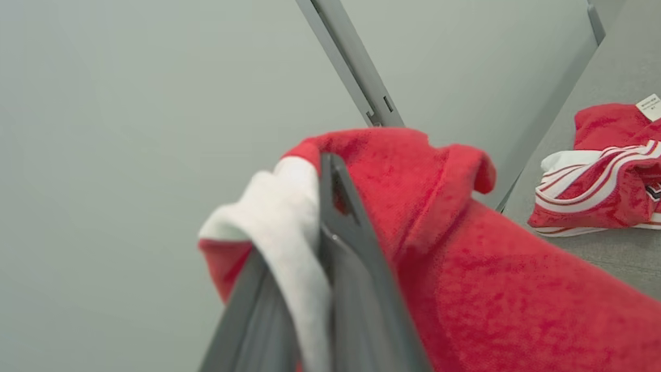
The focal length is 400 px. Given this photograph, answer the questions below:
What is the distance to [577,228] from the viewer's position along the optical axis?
1.616 ft

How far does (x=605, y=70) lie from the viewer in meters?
0.70

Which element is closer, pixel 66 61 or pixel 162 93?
pixel 66 61

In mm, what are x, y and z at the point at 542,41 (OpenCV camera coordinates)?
(588, -400, 1084)

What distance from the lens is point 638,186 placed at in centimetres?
41.0

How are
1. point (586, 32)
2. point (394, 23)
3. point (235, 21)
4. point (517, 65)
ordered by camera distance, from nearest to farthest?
point (235, 21)
point (394, 23)
point (517, 65)
point (586, 32)

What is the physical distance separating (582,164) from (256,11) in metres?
0.49

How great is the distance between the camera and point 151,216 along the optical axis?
524 mm

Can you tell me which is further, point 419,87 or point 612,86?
point 419,87

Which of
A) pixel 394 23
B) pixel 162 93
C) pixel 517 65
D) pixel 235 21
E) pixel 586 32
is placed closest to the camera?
pixel 162 93

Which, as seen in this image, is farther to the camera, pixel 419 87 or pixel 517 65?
pixel 517 65

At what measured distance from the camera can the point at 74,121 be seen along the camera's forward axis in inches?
17.97

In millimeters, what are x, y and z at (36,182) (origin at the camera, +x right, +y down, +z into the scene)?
(-346, -2, 439)

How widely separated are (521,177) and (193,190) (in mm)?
496

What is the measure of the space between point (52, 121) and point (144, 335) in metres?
0.30

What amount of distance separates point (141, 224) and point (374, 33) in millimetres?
528

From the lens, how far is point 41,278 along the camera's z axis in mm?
451

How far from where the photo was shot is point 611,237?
468 millimetres

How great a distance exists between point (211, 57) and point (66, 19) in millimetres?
189

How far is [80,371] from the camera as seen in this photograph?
486 millimetres

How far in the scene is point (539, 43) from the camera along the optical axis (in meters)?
1.07

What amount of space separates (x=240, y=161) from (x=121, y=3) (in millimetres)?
271

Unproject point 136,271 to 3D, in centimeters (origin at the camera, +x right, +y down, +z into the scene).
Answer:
(-25.7, 11.3, 51.8)
